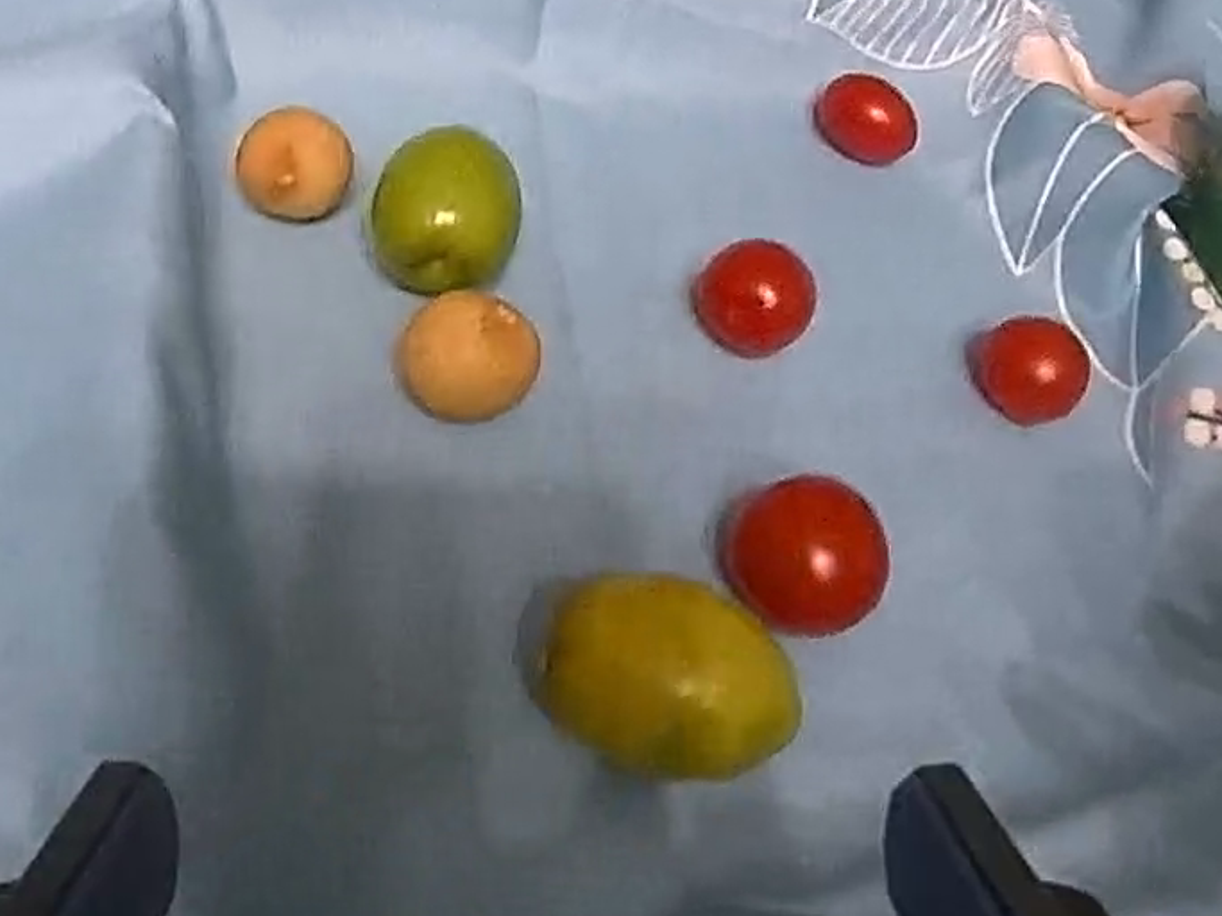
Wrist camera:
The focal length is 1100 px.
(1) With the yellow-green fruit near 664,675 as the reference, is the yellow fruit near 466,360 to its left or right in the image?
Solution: Left.
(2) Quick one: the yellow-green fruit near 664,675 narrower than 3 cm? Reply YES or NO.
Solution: NO.
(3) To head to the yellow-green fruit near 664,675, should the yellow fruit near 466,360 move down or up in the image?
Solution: Down.
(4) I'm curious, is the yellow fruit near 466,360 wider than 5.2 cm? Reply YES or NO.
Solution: NO.
